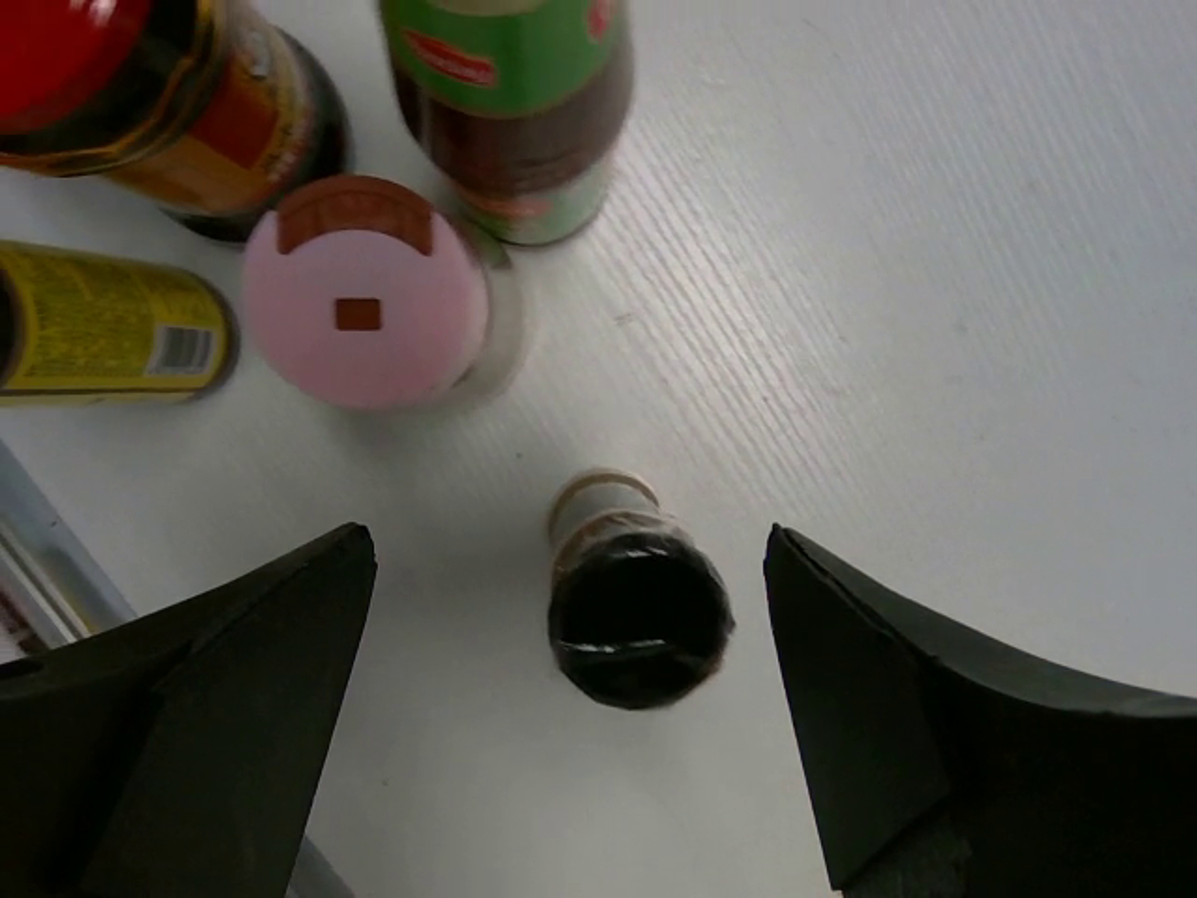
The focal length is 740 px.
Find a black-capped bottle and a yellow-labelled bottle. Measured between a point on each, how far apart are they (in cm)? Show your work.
Black-capped bottle: at (634, 608), depth ≈ 15.8 cm
Yellow-labelled bottle: at (105, 328), depth ≈ 17.5 cm
Offset in the image plane ≈ 14.2 cm
Depth offset = 17.5 - 15.8 = 1.7 cm
Distance = √(offset in the image plane² + depth offset²) = √(14.2² + 1.7²) = 14.3 cm
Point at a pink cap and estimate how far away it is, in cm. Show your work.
Pixel: (365, 318)
Edge pixels: (244, 292), (487, 292)
Size in pixels = 487 - 244 = 243 px
Actual size ≈ 4.8 cm
Distance from the camera = focal length · actual size / size in pixels = 740 · 4.8 / 243 = 14.6 cm
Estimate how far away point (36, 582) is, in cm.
25.7
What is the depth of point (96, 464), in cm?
25.1
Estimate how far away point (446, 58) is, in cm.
11.0
